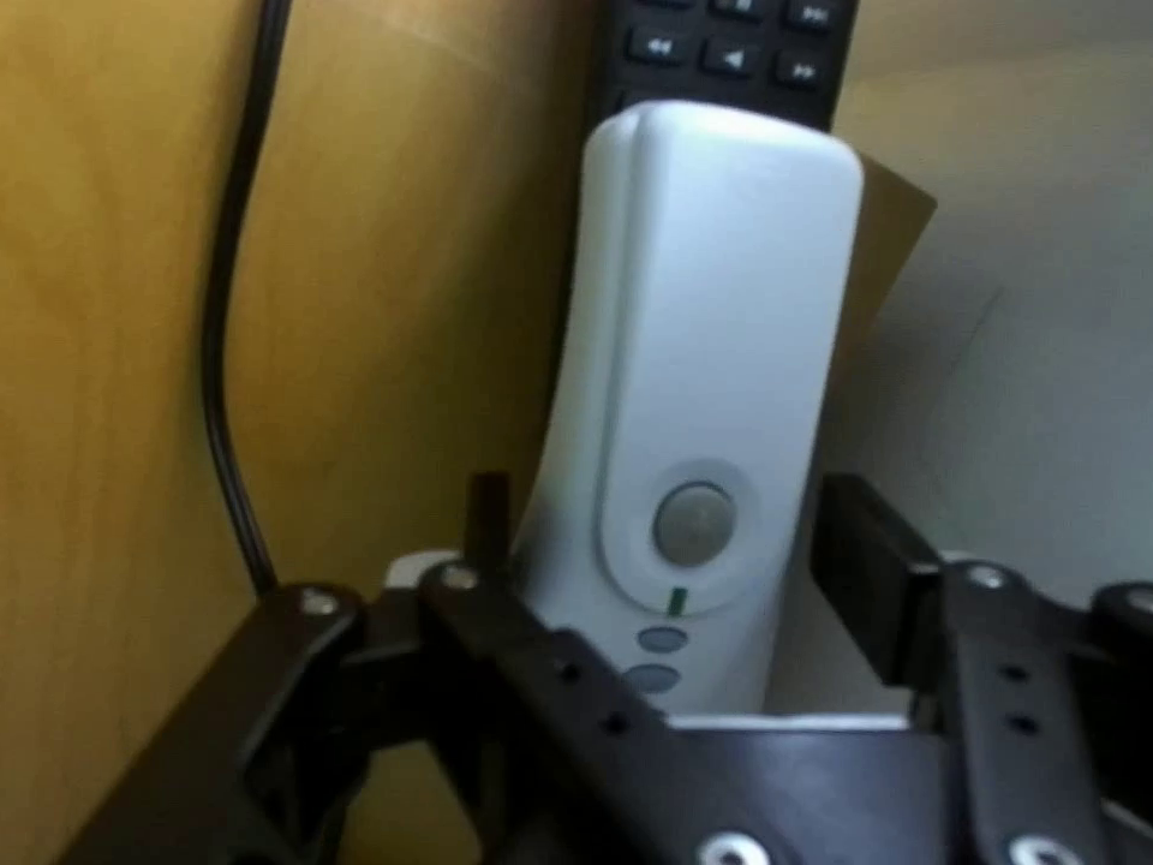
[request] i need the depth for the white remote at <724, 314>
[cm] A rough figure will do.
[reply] 15 centimeters
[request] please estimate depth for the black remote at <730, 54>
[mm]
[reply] 163 millimeters
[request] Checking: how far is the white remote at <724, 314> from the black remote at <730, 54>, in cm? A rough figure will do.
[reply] 5 centimeters
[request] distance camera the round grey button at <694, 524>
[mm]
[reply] 153 millimeters
